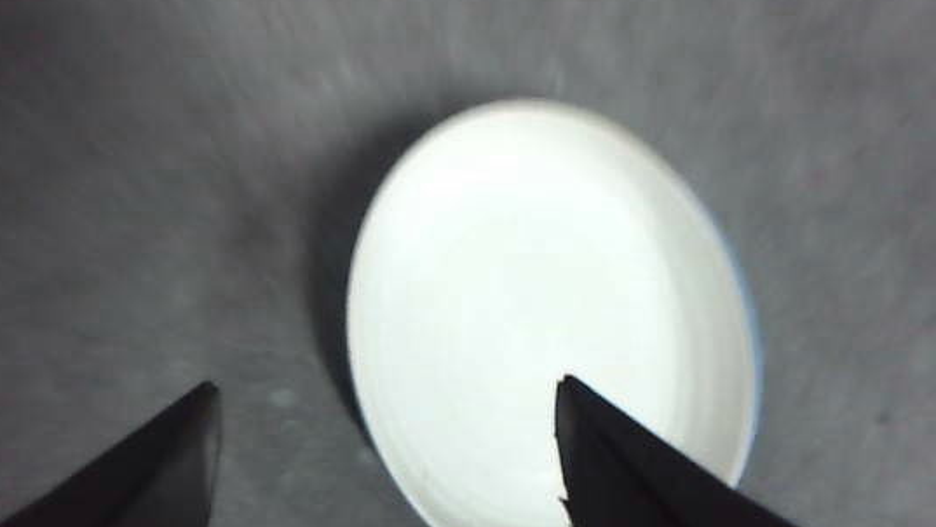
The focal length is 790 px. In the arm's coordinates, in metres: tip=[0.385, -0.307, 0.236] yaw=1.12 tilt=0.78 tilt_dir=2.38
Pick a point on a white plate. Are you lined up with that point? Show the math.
White plate: pixel (530, 250)
Spot straight below the gripper: (242, 478)
Offset right in the picture ~ 0.127 m
Offset up in the picture ~ 0.103 m
Picture right, in the arm's axes = (cos(yaw), sin(yaw)) = (cos(1.12), sin(1.12)) = (0.436, 0.900)
Picture up, in the arm's axes = (-sin(yaw), cos(yaw)) = (-0.900, 0.436)
Move = offset right * picture right + offset up * picture up = 0.127 * (0.436, 0.900) + 0.103 * (-0.900, 0.436) = (-0.037, 0.159) m
Goal = tip + move = (0.385, -0.307) + (-0.037, 0.159) = (0.348, -0.148) m
Length of the move = sqrt((-0.037)**2 + 0.159**2) = 0.163 m
Lined up (within 0.02 m)? 0.163 >= 0.02, so no
